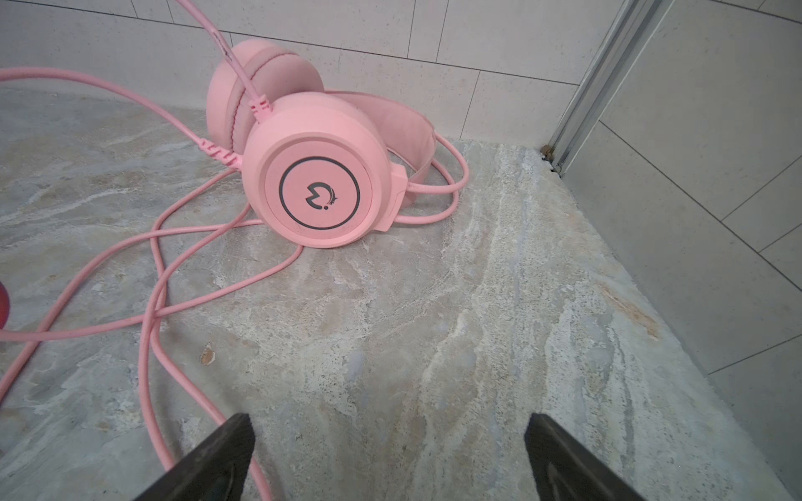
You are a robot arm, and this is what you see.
Q: Compute the lateral displacement of the pink headset at (305, 140) from the center of the fingertips. Answer in millimetres. Positive means left.
A: +45
Q: If we only count the gripper's forward direction, how far is the pink headset at (305, 140) from the fingertips, in millimetres?
A: 116
